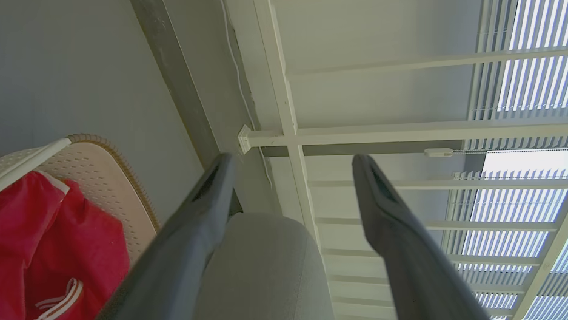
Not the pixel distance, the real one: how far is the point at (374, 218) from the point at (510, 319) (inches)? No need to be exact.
My estimate is 69 inches.
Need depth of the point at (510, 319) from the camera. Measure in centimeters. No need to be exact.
Its depth is about 134 centimeters.
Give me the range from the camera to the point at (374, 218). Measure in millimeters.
Estimated at 82 millimeters.
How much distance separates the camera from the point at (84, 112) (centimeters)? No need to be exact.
The point at (84, 112) sits about 50 centimeters away.
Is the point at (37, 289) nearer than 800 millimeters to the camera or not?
yes
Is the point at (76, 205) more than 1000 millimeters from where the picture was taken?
no
